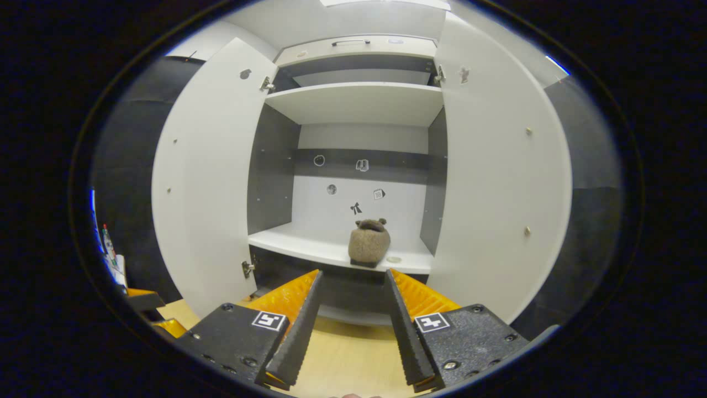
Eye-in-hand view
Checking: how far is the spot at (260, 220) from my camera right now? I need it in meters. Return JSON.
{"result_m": 0.479}
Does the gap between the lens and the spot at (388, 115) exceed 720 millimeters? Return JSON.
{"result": false}
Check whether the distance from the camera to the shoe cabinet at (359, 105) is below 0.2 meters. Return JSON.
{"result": false}
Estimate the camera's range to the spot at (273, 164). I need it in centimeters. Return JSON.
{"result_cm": 51.0}
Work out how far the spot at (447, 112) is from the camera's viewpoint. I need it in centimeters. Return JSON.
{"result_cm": 28.5}
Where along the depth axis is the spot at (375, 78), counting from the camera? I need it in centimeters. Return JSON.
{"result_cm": 46.7}
